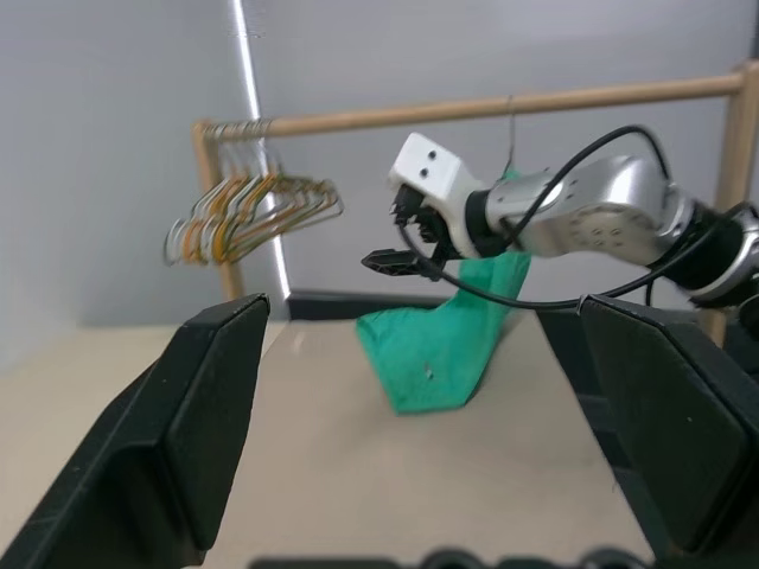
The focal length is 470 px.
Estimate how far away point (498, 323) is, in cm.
61.6
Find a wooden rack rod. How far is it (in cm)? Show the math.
Position in the image: (702, 88)
Edge pixels: (207, 135), (742, 83)
Size in the image = √((742 - 207)² + (135 - 83)²) = 538 px
True size ≈ 72.0 cm
Depth = focal length · true size / size in the image = 470 · 72.0 / 538 = 62.9 cm
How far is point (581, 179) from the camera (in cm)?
32.4
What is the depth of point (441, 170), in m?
0.380
